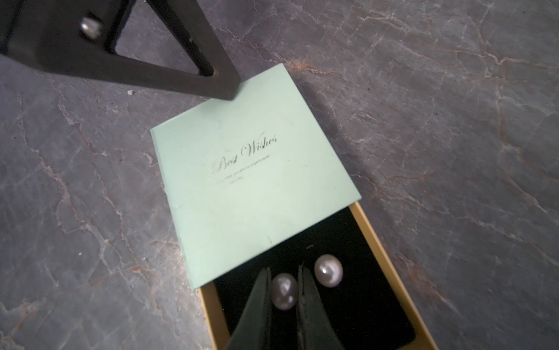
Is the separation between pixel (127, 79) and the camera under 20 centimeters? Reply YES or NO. YES
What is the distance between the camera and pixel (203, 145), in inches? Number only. 4.6
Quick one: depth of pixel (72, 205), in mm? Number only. 153
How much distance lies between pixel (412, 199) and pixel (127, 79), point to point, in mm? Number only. 160
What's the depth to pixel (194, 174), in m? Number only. 0.111
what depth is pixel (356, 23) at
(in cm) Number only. 16.7
